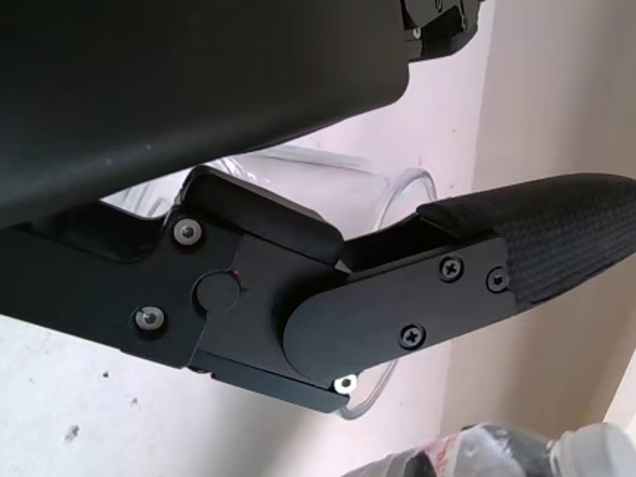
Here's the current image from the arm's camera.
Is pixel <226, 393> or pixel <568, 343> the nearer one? Pixel <226, 393>
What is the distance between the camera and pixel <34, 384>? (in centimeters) Approximately 21 cm
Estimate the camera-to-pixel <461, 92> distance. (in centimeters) Approximately 53 cm
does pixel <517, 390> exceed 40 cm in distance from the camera Yes
